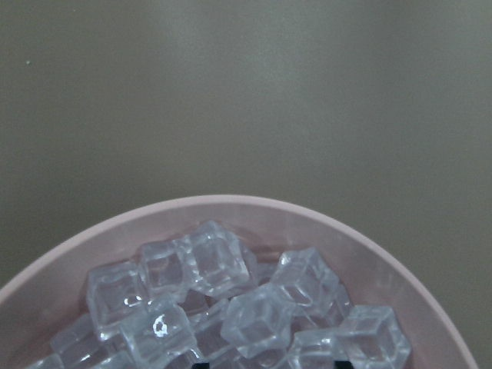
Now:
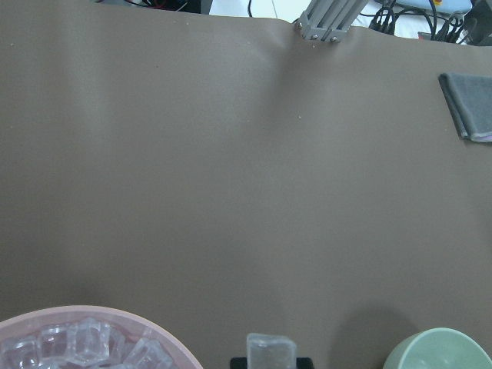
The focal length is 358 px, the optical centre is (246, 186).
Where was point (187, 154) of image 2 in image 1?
[288, 34]
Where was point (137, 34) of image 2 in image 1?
out of view
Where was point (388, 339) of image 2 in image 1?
out of view
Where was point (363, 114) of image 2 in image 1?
out of view
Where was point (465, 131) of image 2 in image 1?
out of view
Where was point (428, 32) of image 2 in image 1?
out of view
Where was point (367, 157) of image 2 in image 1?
out of view
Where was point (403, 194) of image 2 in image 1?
out of view
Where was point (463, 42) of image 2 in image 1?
out of view
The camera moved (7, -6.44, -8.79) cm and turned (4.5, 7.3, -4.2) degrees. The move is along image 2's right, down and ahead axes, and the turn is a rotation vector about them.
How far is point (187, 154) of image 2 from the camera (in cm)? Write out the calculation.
Same point in image 1: (288, 34)
Lens distortion: small
Corrected for the turn = (288, 34) rotated by (-4.5, -7.3, 4.2) degrees = (251, 69)
Disparity in y = 69 - 154 = -85 px
Pixels from centre = 69 - 186 = -117 px
Depth = (focal length · move down - pixels from centre · move ahead) / disparity = (358 · (-6.44) - (-117) · (-8.79)) / (-85) = (-2305.52 - 1028.43) / (-85) = -3333.95 / (-85) = 39.2 cm
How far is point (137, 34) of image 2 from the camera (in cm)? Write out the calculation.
Same point in image 1: out of view, so can't triangulate
Depth by eye ≈ 42.9 cm
